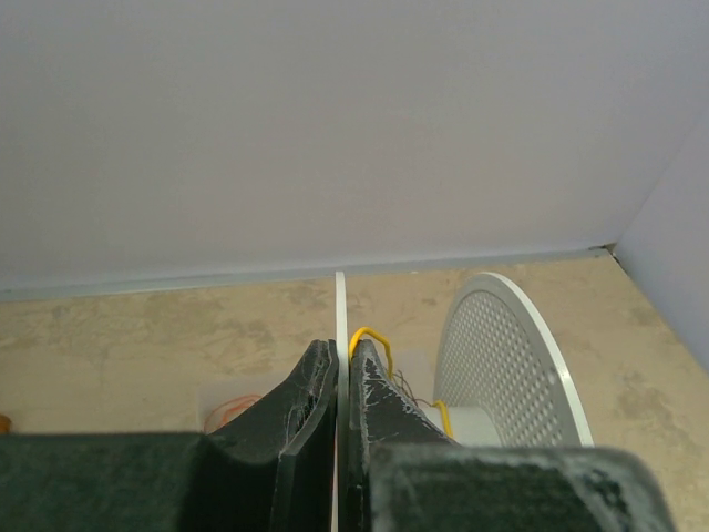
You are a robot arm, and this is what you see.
(1) Estimate the straight-line distance from the gripper tips to the white perforated plastic spool at pixel (503, 374).
Solution: About 2.6 in straight-line.
